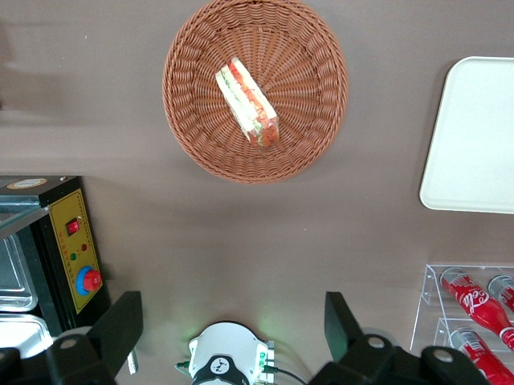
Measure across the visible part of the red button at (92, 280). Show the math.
Actual size: about 4.0 cm
Edges: (92, 270), (92, 290)
Size in pixels = 290 - 270 = 20 px
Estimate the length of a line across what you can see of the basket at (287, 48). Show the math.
Actual size: about 29.0 cm
Edges: (163, 91), (347, 91)
Size in pixels = 347 - 163 = 184 px
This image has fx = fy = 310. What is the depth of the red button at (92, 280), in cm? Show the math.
Distance from the camera = focal length * actual size / size in pixels = 310 * 4.0 / 20 = 62.0 cm
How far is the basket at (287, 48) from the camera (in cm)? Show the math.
Distance from the camera = focal length * actual size / size in pixels = 310 * 29.0 / 184 = 48.9 cm
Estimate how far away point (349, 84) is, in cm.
52.5
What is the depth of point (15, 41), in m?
0.54
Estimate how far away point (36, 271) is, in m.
0.55
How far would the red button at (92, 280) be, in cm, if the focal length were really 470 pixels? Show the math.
Distance from the camera = focal length * actual size / size in pixels = 470 * 4.0 / 20 = 94.0 cm
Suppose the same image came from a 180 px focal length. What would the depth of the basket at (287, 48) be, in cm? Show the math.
Distance from the camera = focal length * actual size / size in pixels = 180 * 29.0 / 184 = 28.4 cm
